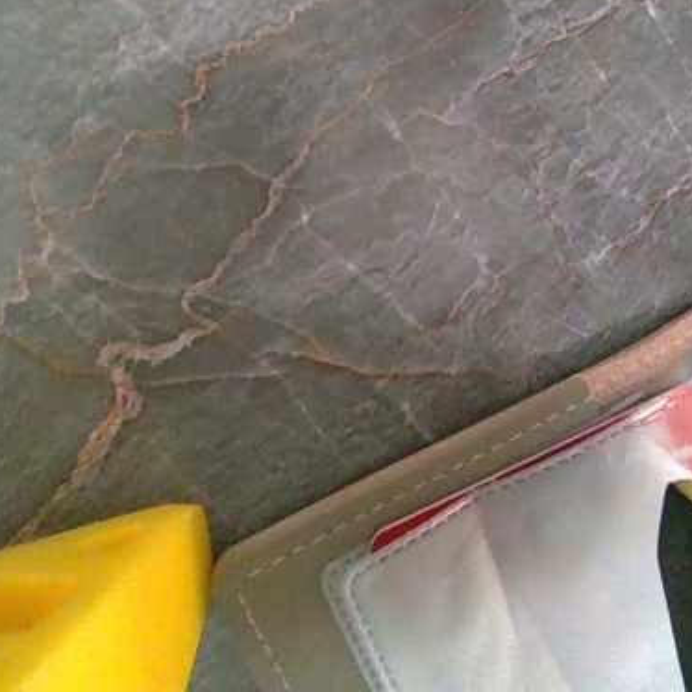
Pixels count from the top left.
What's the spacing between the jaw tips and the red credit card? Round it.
0.04 m.
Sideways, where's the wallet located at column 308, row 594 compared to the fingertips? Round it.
Left: 0.02 m.
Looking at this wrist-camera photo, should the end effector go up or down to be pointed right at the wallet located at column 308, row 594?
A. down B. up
A.
